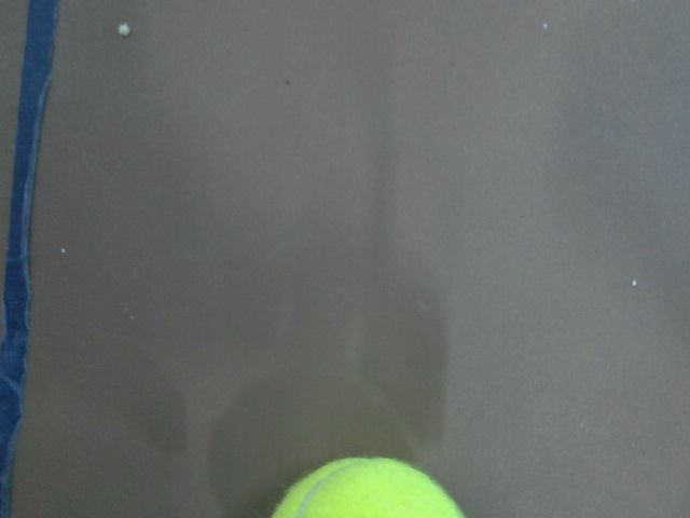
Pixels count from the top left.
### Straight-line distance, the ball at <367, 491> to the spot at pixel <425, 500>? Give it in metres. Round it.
0.02 metres

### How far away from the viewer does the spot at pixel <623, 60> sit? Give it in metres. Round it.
0.18 metres

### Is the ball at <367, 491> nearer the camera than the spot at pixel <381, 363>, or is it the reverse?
the ball at <367, 491>

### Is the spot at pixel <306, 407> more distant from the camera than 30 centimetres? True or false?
false

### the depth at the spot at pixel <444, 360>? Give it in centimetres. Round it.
18 centimetres

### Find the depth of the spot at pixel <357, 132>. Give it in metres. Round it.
0.17 metres

